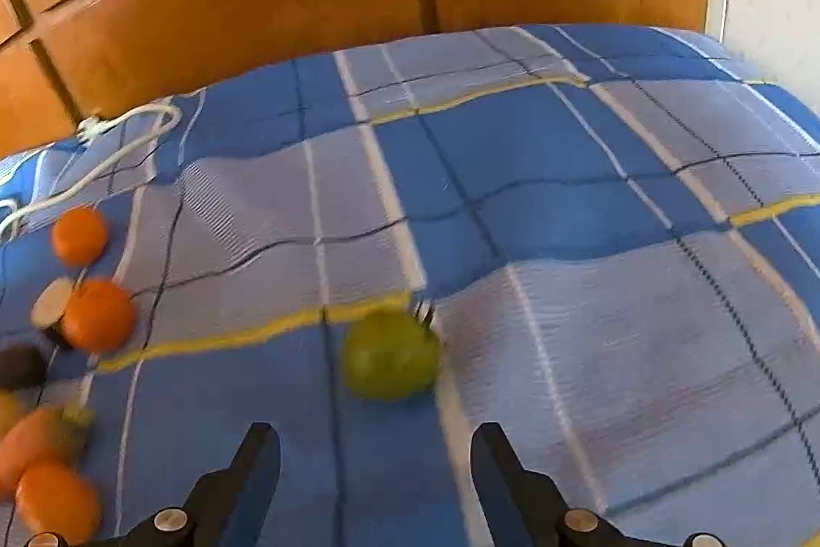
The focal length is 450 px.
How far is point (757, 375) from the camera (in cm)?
12.6
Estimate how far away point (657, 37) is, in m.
0.32
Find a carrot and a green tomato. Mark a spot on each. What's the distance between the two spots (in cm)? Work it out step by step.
Carrot: pixel (51, 429), depth ≈ 15.0 cm
Green tomato: pixel (390, 350), depth ≈ 14.2 cm
Gap in the image plane ≈ 14.5 cm
Depth gap = 15.0 − 14.2 = 0.8 cm
Total distance = √(gap in the image plane² + depth gap²) = √(14.5² + 0.8²) = 14.5 cm
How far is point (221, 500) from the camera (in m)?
0.08
